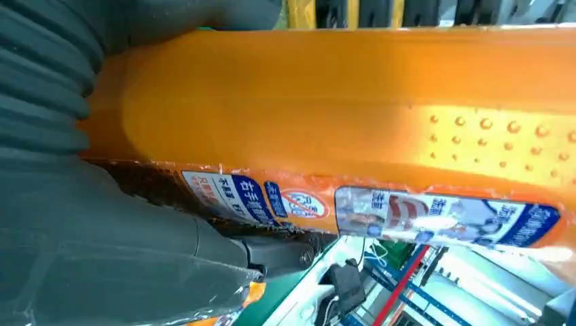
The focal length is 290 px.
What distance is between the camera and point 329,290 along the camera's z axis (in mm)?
958

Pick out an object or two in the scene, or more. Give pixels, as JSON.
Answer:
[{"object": "bottle", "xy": [339, 115]}]

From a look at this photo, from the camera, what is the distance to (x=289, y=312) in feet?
2.809
